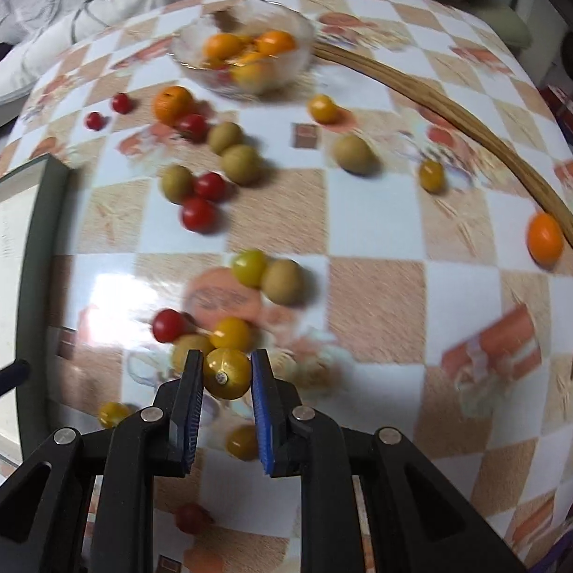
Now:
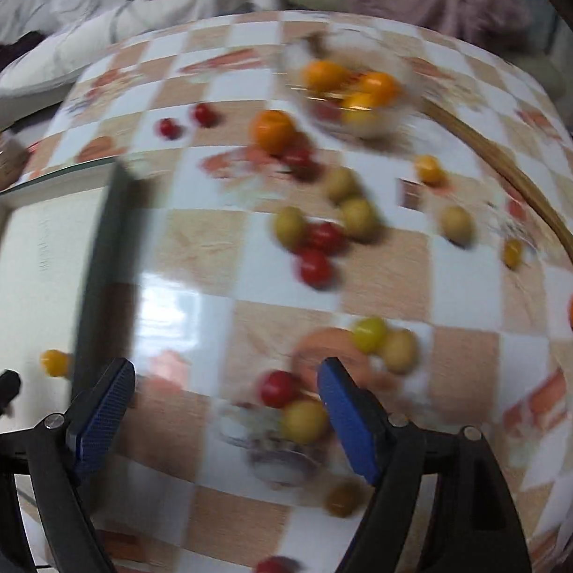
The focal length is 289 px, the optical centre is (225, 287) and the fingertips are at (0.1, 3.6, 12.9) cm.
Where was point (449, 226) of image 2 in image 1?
[341, 156]
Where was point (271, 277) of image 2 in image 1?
[166, 229]
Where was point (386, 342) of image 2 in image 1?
[267, 273]
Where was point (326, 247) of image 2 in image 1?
[208, 195]
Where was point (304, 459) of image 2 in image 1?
[209, 399]
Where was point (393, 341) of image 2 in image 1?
[273, 271]
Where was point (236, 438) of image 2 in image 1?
[145, 378]
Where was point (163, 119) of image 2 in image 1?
[90, 113]
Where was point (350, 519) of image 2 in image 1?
[250, 463]
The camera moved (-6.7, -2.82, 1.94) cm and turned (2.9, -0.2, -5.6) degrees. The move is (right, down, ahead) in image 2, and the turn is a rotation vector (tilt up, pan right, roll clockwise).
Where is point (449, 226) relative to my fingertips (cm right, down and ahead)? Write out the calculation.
Match in image 1: (341, 156)
Lens distortion: too large to triangulate
Depth by eye ≈ 14.6 cm
Right of the camera ≈ 14.9 cm
Down from the camera ≈ -4.0 cm
Offset = (right, down, depth) − fingertips = (14.9, -4.0, 14.6) − (0.1, 3.6, 12.9) = (14.8, -7.6, 1.7) cm
Between the fingers? no
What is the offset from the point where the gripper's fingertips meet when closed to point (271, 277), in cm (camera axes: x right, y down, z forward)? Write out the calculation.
Match in image 1: (166, 229)
Lens distortion: small
Without the rotation = (166, 229) rotated by (-2.9, 0.2, 5.6) degrees = (173, 239)
Disparity in x = 173 − 271 = -98 px
Pixels from centre = 173 − 225 = -52 px
Depth = (focal length × move right − pixels from centre × move ahead) ÷ disparity = (289 × (-6.7) − (-52) × 1.94) ÷ (-98) = (-1936.3 − (-100.88)) ÷ (-98) = -1835.42 ÷ (-98) = 18.7 cm
Right of the camera = (x − centre x) × depth ÷ focal length = (271 − 225) × 18.7 ÷ 289 = 3.0 cm
Down from the camera = (y − centre y) × depth ÷ focal length = (277 − 287) × 18.7 ÷ 289 = -0.6 cm
Offset = (right, down, depth) − fingertips = (3.0, -0.6, 18.7) − (0.1, 3.6, 12.9) = (2.9, -4.2, 5.8) cm
Between the fingers? no
